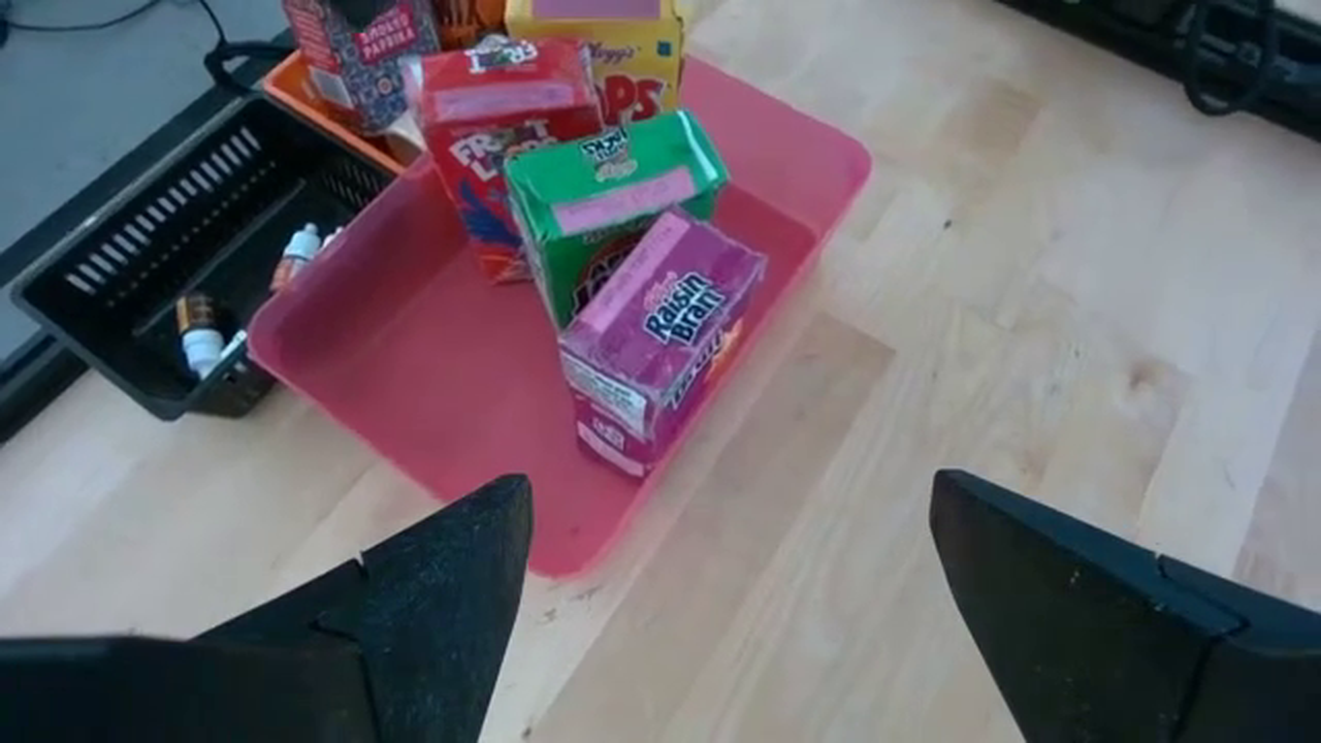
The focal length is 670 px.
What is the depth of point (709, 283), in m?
0.237
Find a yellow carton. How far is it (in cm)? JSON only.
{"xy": [649, 73], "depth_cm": 30.6}
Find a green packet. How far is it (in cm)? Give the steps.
Location: (593, 186)
Edges: (527, 247), (720, 158)
Size in pixels = √((720 - 527)² + (247 - 158)²) = 213 px
Physical size ≈ 8.1 cm
Distance from the camera = focal length · physical size / size in pixels = 670 · 8.1 / 213 = 25.5 cm
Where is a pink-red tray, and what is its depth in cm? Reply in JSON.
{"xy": [409, 347], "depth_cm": 35.6}
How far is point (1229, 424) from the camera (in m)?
0.345
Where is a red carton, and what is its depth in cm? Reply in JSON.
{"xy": [502, 93], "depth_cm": 26.0}
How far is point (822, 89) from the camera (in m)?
0.430
